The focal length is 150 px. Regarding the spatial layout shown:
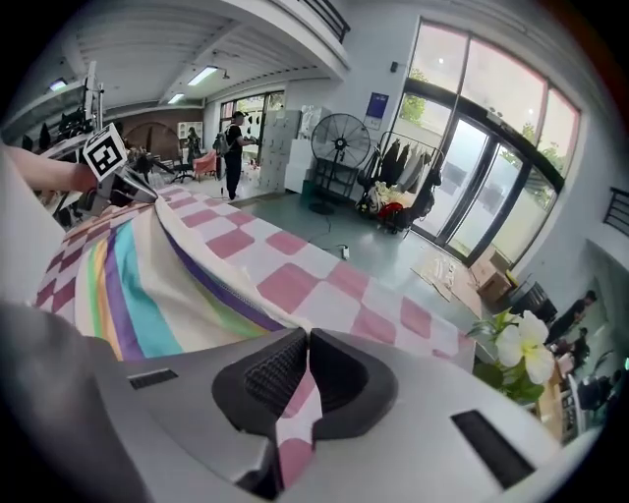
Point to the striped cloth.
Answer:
(148, 285)

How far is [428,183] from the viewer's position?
75.52 inches

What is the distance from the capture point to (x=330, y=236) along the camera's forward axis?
1.800 meters

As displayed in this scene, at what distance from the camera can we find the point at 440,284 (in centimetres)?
155.0

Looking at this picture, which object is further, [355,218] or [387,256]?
[355,218]

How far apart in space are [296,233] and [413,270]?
4.986 feet

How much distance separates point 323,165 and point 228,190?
1862mm

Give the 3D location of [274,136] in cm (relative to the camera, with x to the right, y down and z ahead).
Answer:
(-72.7, -249.0, 252.5)

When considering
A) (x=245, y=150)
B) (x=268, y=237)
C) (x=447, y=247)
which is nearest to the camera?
(x=268, y=237)

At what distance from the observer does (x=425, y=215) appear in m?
2.108

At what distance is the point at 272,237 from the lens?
298 millimetres

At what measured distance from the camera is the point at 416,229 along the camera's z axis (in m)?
2.576

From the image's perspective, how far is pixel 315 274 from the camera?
24.3 centimetres

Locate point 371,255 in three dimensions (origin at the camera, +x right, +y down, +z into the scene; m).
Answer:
(0.734, -0.008, 1.682)

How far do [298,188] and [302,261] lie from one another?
9.295ft

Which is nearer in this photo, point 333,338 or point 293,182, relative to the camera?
point 333,338

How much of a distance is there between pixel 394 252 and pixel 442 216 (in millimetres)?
1568

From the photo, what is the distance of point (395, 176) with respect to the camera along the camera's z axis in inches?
79.55
